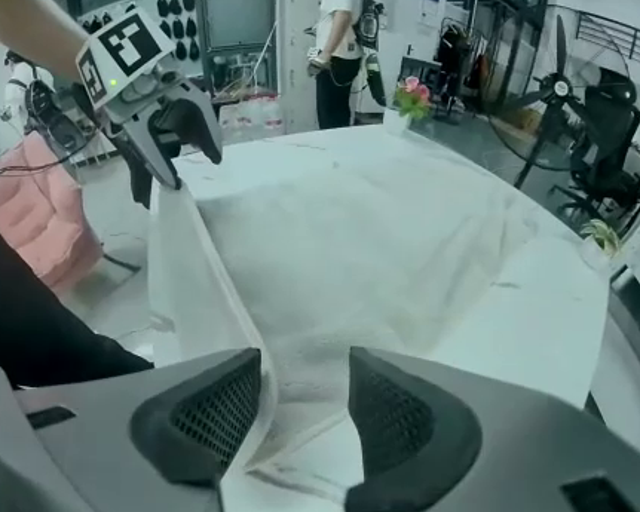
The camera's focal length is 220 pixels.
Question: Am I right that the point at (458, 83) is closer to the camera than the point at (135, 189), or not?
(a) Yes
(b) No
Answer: (b)

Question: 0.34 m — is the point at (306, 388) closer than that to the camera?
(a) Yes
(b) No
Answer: (a)

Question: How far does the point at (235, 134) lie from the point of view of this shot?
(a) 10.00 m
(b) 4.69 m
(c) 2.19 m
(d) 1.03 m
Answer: (c)

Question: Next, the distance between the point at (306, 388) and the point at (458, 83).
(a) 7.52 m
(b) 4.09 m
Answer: (b)

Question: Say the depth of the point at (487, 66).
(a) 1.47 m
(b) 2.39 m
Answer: (b)

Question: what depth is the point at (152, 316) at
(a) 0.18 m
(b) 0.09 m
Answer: (a)

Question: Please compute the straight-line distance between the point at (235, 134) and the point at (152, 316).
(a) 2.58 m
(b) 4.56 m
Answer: (a)

